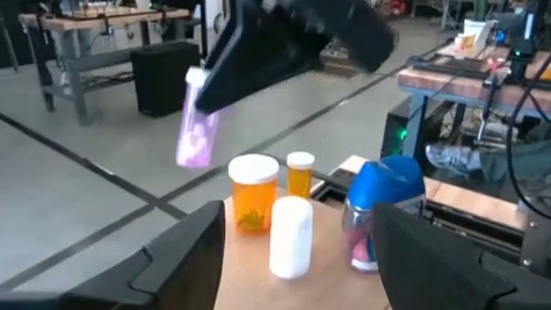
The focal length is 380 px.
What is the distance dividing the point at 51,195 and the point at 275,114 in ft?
6.040

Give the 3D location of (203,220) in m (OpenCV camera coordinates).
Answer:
(-0.017, 0.016, 0.090)

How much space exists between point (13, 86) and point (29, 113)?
2.820ft

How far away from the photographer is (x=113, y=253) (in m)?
1.696

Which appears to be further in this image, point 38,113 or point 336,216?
point 38,113

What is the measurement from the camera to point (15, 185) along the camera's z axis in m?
2.186

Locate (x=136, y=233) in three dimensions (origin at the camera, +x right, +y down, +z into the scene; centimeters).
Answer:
(-68.1, 38.5, 182.4)

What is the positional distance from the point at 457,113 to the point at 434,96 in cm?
80.1

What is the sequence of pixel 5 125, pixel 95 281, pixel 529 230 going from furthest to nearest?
1. pixel 5 125
2. pixel 529 230
3. pixel 95 281

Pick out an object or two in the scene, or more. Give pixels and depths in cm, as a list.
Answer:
- pink bottle [193,137]: 24.2 cm

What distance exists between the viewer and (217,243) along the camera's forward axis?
92mm

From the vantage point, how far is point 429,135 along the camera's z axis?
189.4 cm

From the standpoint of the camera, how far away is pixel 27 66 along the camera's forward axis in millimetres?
3982

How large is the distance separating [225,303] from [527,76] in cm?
155.8

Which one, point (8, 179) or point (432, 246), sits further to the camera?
point (8, 179)

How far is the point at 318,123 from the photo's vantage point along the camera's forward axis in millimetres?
3133

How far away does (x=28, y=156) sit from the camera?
2.507 meters

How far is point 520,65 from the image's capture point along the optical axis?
1.408 meters
